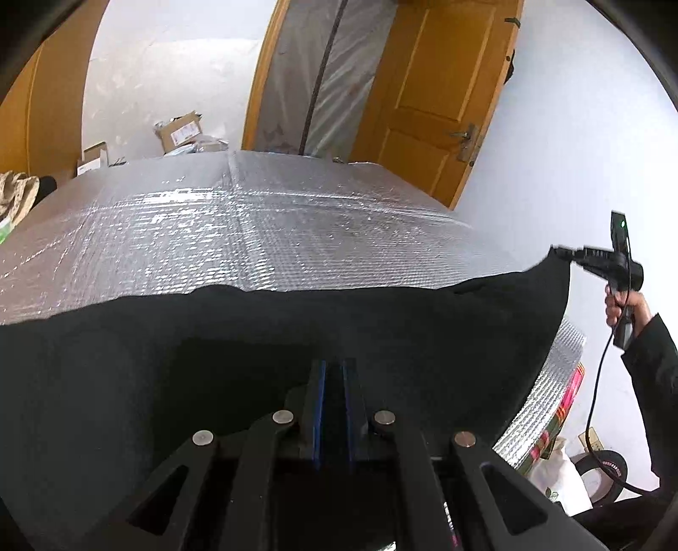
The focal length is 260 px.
The range from the camera to pixel column 301, row 442 is 6.7 cm.
The distance separating pixel column 188, row 370 and pixel column 483, row 207 is roughly 132.4 cm.
The z-distance from the camera to pixel column 188, row 370 is 11.5 cm.
Pixel column 320, row 99 and pixel column 479, row 163 are 109.2 cm apart.
